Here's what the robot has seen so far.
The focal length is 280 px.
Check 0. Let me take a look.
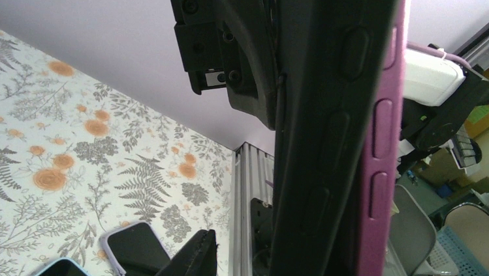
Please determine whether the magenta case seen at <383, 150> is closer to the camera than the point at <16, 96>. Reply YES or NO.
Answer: YES
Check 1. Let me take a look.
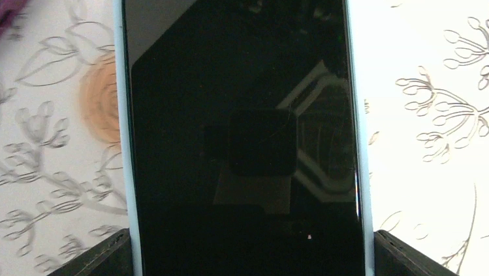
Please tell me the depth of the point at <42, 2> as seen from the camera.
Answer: I'd say 10.7cm.
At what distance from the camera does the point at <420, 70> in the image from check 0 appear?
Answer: That's 32.6cm.
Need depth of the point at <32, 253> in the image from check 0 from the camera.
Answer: 34.5cm.
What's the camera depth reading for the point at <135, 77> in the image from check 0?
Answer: It's 70.8cm away.
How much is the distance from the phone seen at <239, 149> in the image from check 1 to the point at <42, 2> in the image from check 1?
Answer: Straight line: 9.4cm.
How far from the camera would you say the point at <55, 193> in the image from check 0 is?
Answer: Around 41.1cm.
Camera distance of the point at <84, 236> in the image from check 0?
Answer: Roughly 39.3cm.
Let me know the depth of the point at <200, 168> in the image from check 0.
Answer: The camera is 64.0cm from the point at <200, 168> in the image from check 0.
